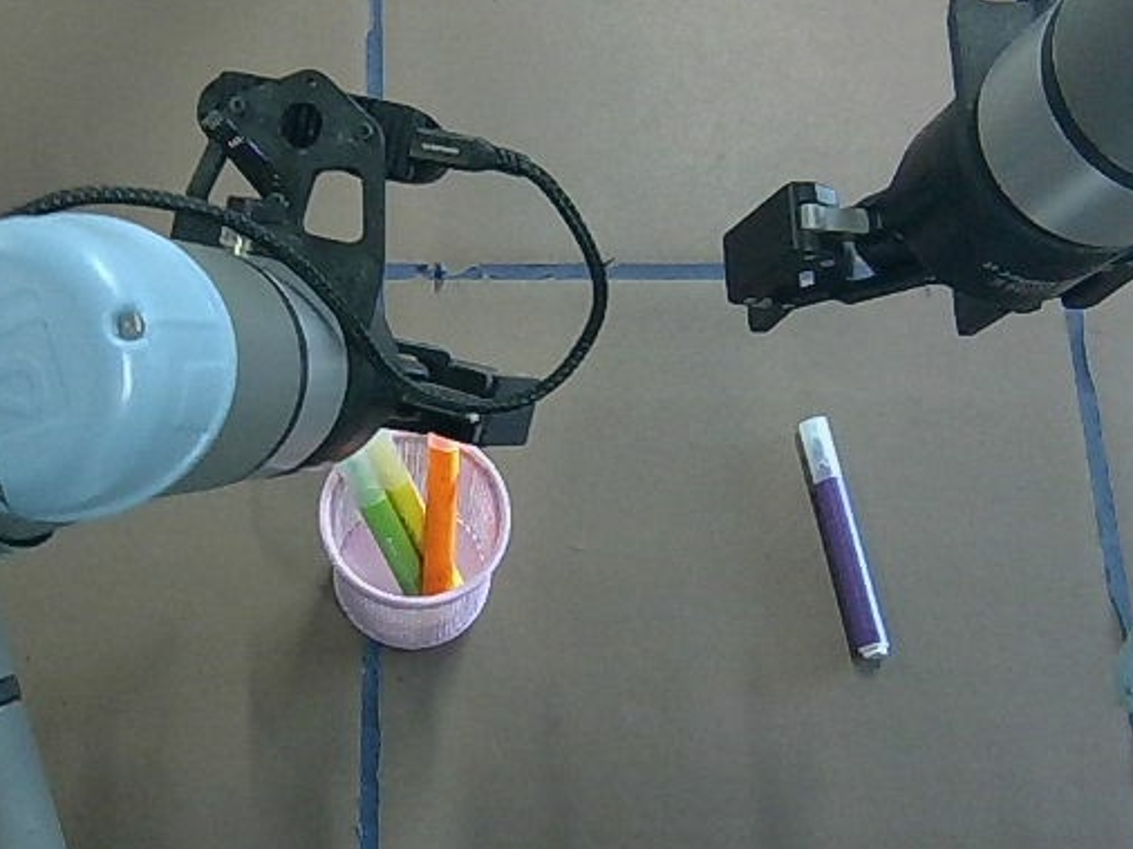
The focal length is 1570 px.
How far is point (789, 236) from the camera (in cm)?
55.8
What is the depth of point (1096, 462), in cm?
86.1
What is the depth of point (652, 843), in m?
0.787
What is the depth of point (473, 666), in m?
0.819
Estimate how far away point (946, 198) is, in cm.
50.9
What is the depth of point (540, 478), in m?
0.855
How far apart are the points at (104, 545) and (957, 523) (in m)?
0.461
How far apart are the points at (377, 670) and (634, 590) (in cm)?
14.3
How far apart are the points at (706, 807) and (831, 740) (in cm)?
7.5
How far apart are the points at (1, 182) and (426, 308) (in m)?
0.262
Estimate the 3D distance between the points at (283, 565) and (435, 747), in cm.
12.5
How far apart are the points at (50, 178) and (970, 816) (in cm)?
61.7
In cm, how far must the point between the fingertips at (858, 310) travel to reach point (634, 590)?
22.5
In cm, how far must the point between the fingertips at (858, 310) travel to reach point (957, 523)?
23.7
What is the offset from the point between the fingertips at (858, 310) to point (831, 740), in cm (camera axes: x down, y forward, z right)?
20.7, 14.2, 2.7
